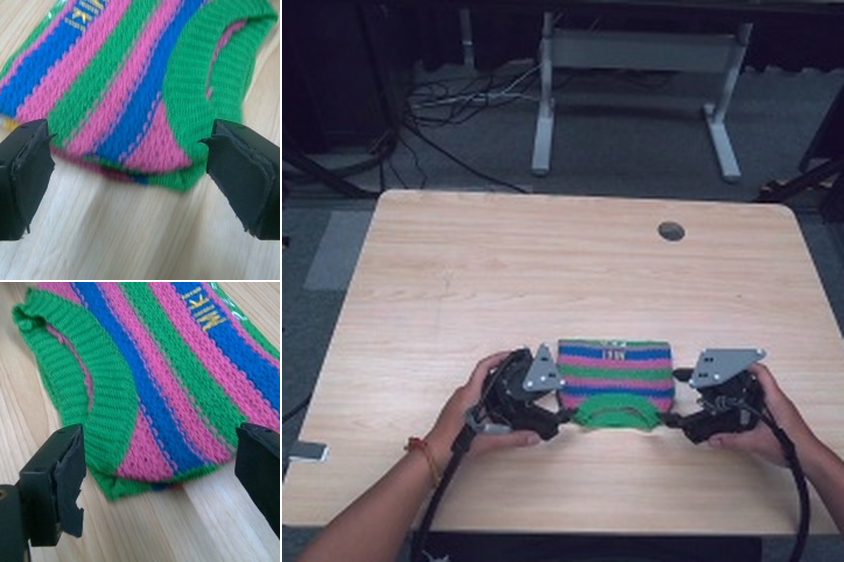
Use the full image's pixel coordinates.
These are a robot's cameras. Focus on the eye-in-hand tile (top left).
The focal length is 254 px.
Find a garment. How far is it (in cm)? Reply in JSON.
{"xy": [127, 88], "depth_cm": 13.5}
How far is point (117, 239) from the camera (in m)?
0.12
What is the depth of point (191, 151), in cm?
12.3
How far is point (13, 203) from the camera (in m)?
0.07
